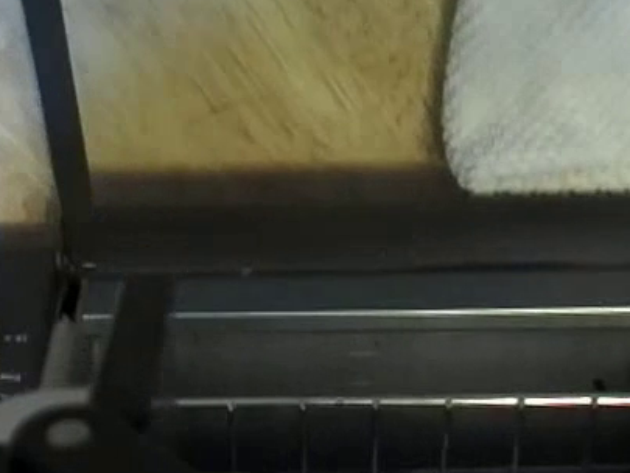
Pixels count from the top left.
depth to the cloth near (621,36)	383 mm
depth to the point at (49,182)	425 mm
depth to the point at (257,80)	405 mm
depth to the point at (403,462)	462 mm
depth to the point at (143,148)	417 mm
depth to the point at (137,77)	402 mm
